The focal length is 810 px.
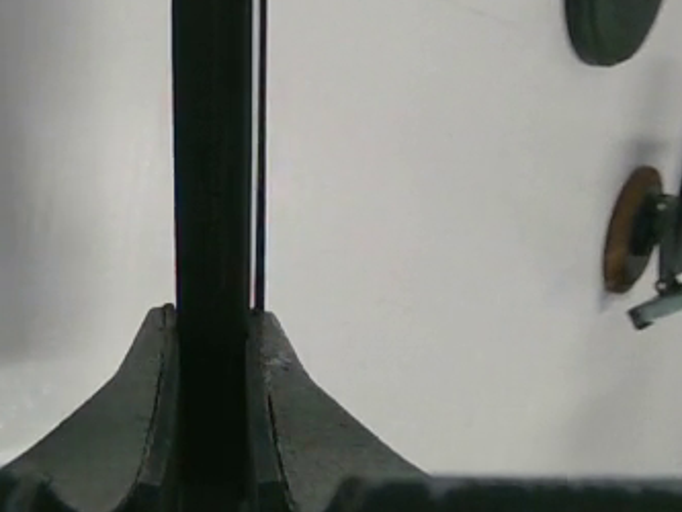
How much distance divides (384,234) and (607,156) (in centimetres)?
24.4

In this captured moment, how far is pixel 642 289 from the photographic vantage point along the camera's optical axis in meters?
0.673

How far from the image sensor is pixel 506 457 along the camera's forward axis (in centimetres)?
53.8

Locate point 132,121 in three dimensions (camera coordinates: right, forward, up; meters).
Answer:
(-0.063, 0.234, 0.040)

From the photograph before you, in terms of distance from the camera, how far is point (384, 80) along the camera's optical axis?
33.0 cm

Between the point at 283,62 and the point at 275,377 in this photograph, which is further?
the point at 283,62

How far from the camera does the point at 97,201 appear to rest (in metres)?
0.231

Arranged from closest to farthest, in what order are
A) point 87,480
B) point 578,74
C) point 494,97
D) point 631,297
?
point 87,480, point 494,97, point 578,74, point 631,297

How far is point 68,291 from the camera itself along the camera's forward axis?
231 millimetres

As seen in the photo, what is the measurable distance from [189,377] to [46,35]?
0.130 metres

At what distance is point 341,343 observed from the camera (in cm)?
35.3

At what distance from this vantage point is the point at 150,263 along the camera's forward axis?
0.833 feet

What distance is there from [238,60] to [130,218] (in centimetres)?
13.7

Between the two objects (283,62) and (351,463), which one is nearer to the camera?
(351,463)

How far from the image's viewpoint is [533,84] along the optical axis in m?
0.436

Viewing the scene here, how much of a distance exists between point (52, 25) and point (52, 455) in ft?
0.520

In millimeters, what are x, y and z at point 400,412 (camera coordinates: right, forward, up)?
(28, 410, -78)

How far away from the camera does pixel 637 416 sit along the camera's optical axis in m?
0.760

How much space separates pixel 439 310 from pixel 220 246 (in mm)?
303

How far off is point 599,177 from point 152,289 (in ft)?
1.207

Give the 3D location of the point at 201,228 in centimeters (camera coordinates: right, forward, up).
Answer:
(-2.1, 12.1, 0.4)

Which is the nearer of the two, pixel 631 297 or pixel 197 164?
pixel 197 164

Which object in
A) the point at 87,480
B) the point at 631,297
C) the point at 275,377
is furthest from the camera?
the point at 631,297
